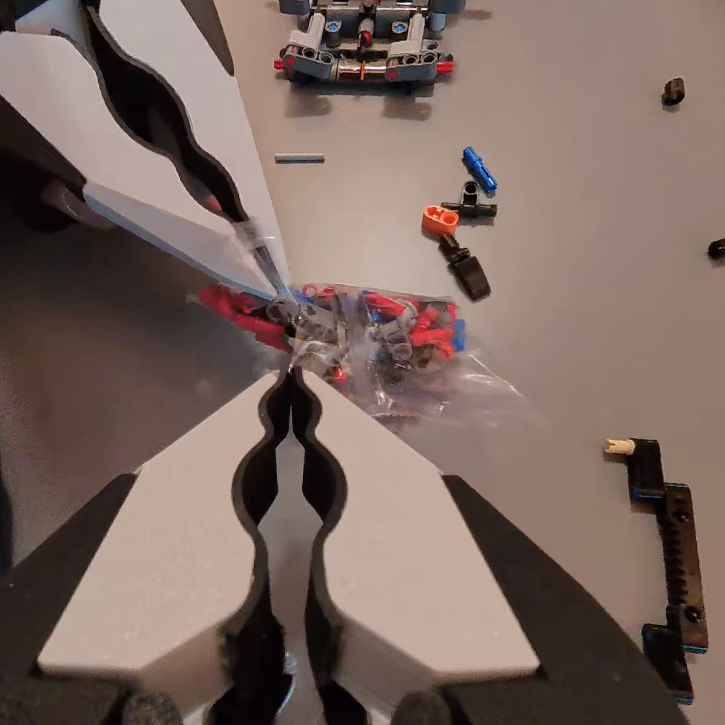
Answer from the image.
Roughly how far is the point at 379,74 from the point at 34,351 in the actual scene, in cm?
Answer: 21.1
Roughly how far is the point at 74,298 from the point at 375,449 in the actual scene, in cm?
Answer: 19.5
Roughly how far is the point at 628,317 from the point at 510,298 in the actual scene, in cm?
Answer: 4.6
